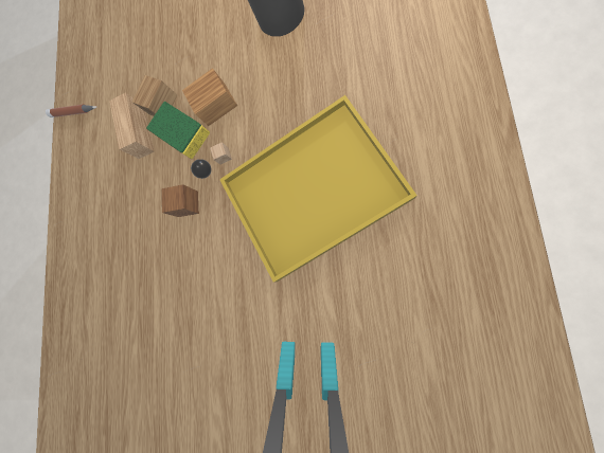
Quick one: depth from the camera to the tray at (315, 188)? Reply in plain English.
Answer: Somewhere near 42.4 cm.
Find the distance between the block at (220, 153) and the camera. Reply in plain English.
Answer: The camera is 45.0 cm from the block at (220, 153).
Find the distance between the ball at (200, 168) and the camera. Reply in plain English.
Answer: 44.8 cm from the camera.
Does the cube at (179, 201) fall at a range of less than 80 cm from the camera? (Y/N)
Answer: Y.
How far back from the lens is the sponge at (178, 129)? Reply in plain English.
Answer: About 46.5 cm from the camera.
